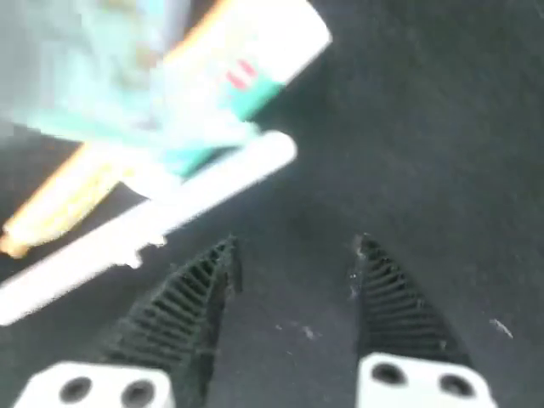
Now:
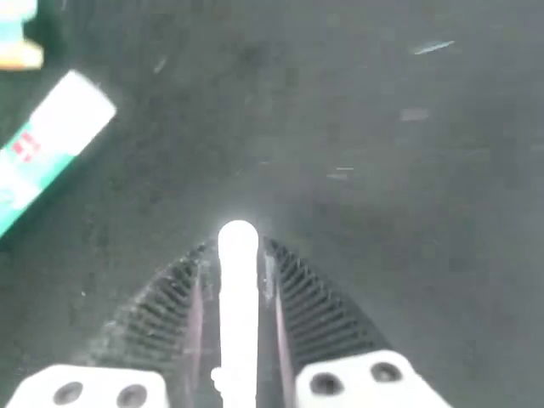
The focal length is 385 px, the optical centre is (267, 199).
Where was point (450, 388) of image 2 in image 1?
out of view
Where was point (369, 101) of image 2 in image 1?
out of view
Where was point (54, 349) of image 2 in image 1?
[276, 276]
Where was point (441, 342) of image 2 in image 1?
out of view
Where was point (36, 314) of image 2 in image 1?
[258, 235]
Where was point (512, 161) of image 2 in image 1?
out of view
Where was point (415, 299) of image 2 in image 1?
out of view
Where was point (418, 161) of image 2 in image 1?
out of view
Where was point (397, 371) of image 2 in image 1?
on the gripper
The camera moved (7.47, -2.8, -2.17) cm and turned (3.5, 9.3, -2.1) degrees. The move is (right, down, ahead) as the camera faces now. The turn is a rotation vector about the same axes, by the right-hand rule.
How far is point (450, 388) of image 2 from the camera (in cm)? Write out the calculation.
Same point in image 1: out of view, so can't triangulate
Estimated depth ≈ 20.5 cm
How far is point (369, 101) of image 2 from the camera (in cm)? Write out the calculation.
Same point in image 1: out of view, so can't triangulate
Estimated depth ≈ 16.9 cm
